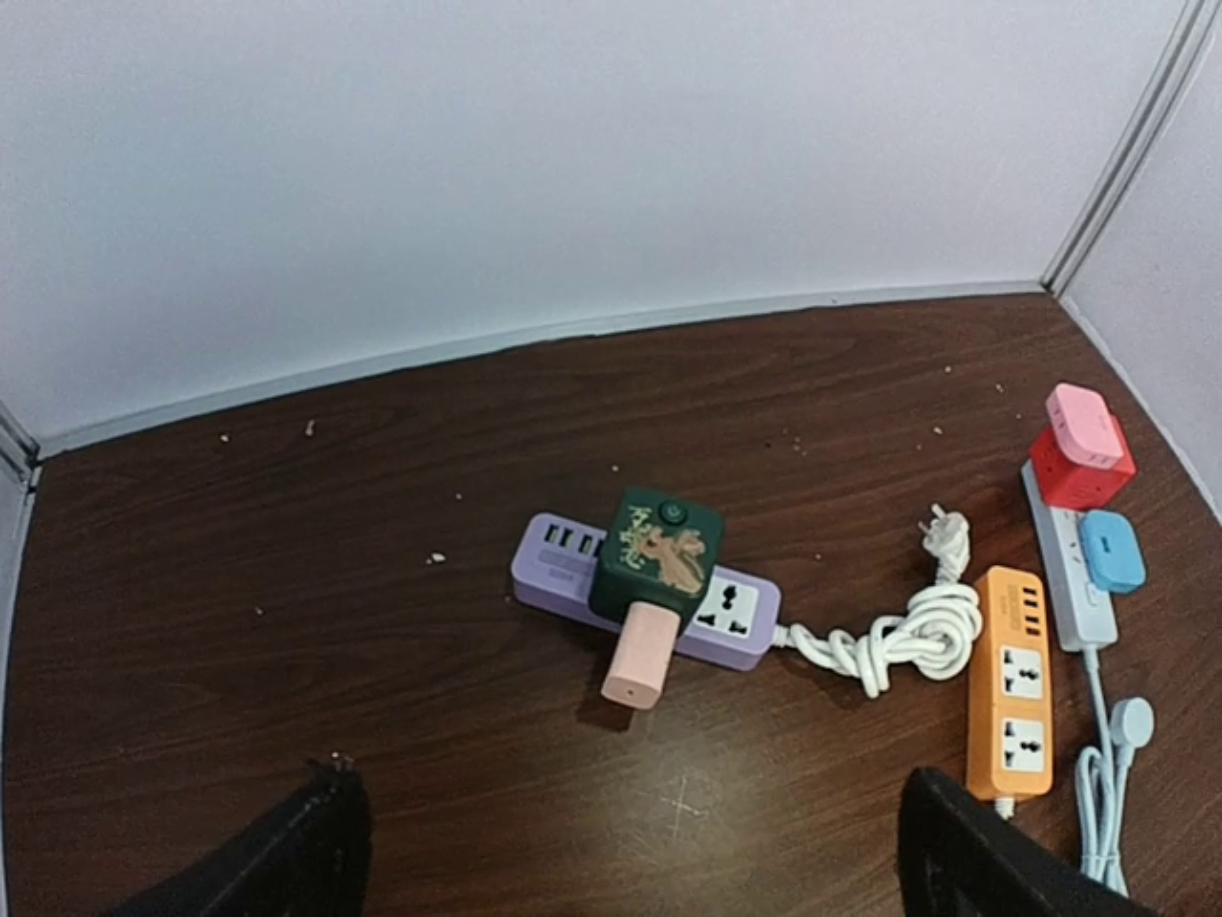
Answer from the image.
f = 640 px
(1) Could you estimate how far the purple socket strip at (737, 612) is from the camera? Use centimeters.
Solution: 36.5 centimeters
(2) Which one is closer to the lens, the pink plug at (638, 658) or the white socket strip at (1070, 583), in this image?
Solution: the pink plug
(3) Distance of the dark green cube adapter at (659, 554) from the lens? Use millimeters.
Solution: 313 millimeters
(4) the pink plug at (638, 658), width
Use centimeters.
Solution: 2.7 centimeters
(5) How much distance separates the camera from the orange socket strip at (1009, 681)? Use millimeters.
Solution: 350 millimeters
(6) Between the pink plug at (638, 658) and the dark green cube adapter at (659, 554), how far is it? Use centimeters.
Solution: 5.1 centimeters
